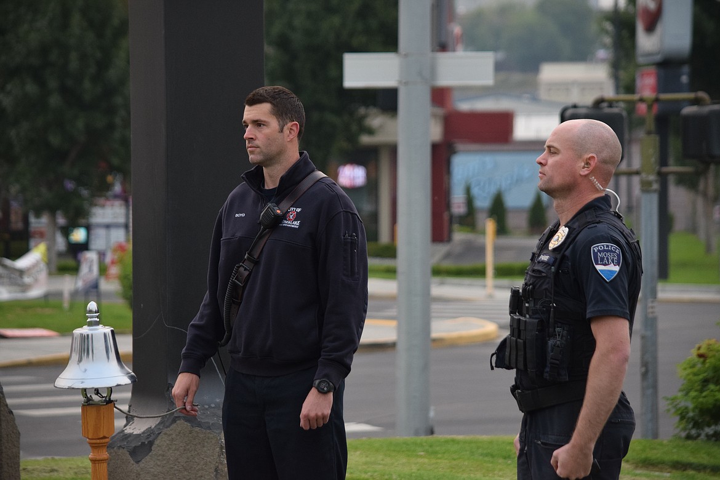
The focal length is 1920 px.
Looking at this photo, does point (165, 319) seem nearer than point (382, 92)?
Yes

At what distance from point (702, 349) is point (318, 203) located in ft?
26.0

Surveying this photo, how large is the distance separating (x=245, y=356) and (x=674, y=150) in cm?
7199

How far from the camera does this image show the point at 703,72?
59687mm

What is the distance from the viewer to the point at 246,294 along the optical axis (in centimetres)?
730

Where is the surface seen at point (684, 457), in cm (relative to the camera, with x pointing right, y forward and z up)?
(222, 1314, -149)

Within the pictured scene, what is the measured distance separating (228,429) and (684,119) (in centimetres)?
834

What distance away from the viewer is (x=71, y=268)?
204 feet

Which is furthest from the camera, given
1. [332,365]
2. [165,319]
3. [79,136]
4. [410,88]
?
[79,136]

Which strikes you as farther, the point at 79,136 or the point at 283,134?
the point at 79,136

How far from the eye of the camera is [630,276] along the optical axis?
6.41m

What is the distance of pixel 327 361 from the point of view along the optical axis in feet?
22.7

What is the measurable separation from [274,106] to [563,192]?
4.37 ft

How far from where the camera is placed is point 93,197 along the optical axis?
60656 mm

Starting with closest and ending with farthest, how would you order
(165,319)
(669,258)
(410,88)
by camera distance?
1. (165,319)
2. (410,88)
3. (669,258)

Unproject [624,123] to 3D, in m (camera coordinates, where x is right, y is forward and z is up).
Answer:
(2.11, 15.32, 0.93)

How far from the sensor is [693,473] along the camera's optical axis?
12.5 meters

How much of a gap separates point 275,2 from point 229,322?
5951 cm

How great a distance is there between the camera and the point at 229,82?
33.5 feet

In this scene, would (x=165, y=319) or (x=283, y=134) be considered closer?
(x=283, y=134)

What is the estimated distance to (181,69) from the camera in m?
10.0

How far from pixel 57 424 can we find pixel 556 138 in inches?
479

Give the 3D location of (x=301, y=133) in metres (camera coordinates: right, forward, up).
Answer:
(-0.23, 7.65, 0.42)
